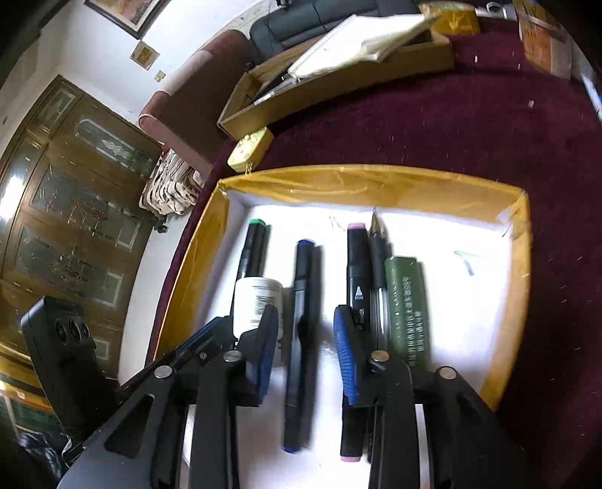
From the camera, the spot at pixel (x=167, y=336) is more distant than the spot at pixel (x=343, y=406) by 0.07m.
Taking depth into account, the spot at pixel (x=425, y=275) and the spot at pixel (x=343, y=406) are 0.09m apart.
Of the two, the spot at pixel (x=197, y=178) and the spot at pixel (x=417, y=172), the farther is the spot at pixel (x=197, y=178).
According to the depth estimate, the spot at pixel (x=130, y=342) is 1.93m from the camera.
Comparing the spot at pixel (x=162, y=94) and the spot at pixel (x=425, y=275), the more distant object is the spot at pixel (x=162, y=94).
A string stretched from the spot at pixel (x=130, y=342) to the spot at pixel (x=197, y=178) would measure 2.03m.
